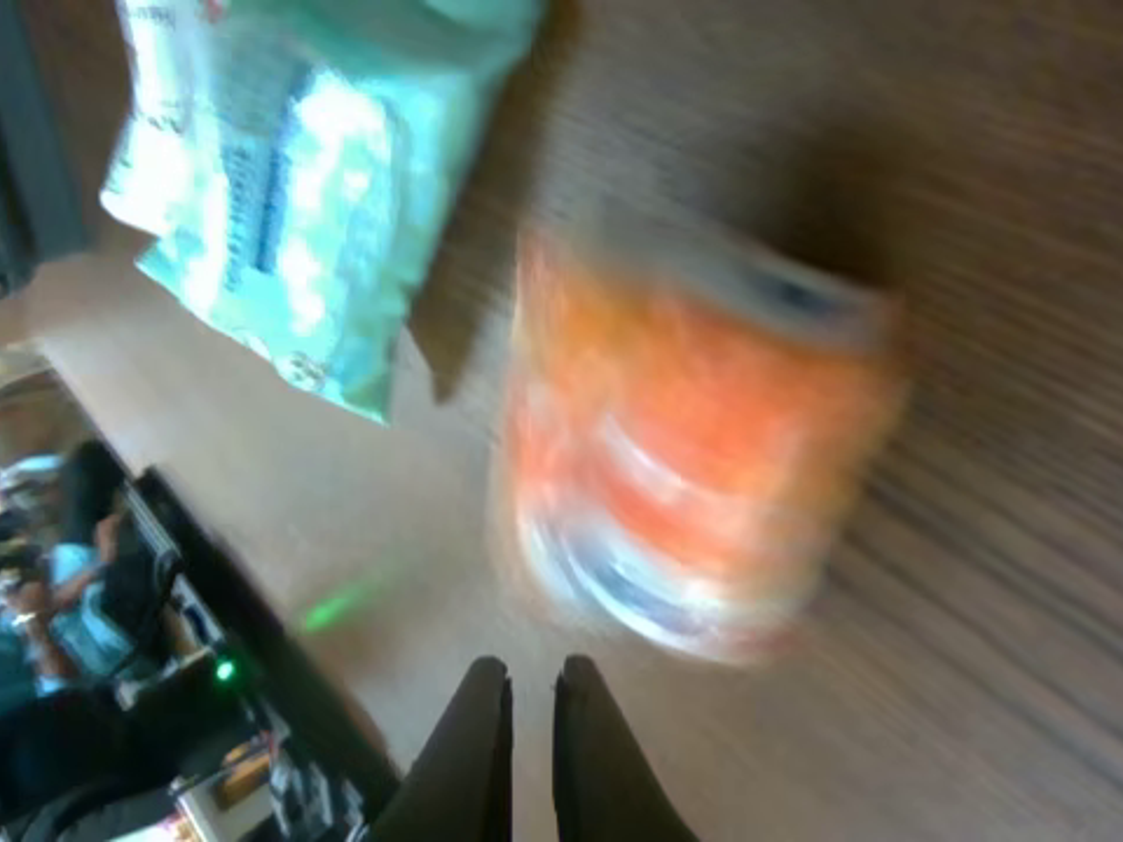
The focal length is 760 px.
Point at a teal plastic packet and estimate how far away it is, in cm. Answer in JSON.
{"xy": [352, 83], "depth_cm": 14.5}
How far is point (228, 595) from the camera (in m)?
0.511
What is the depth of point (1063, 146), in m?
0.091
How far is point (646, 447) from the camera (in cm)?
11.6
